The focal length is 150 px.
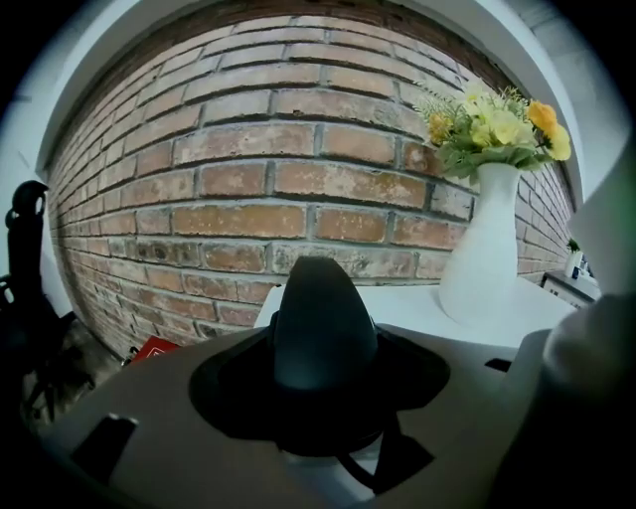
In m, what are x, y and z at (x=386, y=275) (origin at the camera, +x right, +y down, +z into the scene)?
(0.110, 0.036, 0.233)

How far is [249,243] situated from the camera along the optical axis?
207 mm

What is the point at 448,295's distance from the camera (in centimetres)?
15.3

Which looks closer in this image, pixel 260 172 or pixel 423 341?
pixel 423 341

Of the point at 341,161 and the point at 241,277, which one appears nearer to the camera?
the point at 341,161

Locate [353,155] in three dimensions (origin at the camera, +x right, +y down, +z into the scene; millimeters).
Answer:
(47, -134, 180)

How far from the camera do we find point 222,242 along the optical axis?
205 mm

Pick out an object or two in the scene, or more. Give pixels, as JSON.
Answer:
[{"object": "dark handset", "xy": [323, 334]}]

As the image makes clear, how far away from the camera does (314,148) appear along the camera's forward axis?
6.90 inches

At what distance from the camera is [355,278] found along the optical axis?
23.2cm

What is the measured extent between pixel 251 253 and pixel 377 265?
19.3 centimetres

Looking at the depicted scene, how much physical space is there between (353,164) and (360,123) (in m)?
0.063

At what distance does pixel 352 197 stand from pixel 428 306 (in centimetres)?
19.4

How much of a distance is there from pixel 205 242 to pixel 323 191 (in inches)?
7.73

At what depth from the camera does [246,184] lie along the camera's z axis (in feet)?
0.602

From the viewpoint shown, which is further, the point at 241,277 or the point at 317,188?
the point at 241,277

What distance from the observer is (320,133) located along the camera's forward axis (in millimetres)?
169

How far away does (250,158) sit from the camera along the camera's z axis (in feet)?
0.570
